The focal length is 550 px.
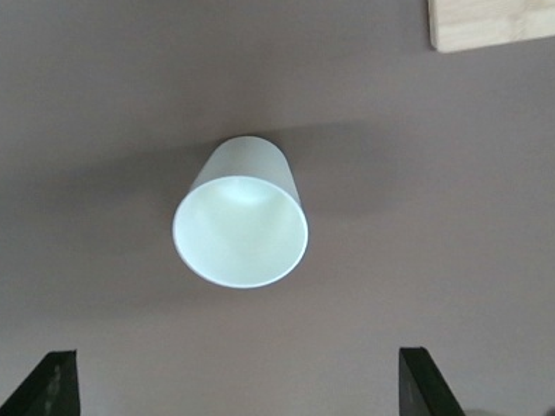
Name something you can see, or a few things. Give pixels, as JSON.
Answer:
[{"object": "cup", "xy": [242, 219]}]

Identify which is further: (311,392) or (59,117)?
(311,392)

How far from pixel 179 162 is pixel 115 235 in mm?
79

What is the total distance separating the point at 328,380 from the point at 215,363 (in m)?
0.097

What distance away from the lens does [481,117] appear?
356 mm

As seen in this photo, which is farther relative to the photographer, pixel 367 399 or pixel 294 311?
pixel 367 399

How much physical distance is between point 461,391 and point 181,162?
31.2cm

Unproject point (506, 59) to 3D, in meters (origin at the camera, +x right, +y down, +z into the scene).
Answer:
(0.145, -0.094, 0.336)

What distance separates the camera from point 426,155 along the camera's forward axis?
370 mm

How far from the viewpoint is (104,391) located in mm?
485

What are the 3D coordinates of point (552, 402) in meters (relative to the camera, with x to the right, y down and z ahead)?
(0.240, 0.169, 0.489)

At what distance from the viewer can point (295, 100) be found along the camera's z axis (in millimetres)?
351

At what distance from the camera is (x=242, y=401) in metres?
0.490

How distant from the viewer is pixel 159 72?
0.342 m

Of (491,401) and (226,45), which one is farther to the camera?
(491,401)

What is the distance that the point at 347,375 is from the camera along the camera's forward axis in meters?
0.474

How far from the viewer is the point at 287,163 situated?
0.356m

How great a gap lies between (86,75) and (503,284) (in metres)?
0.340
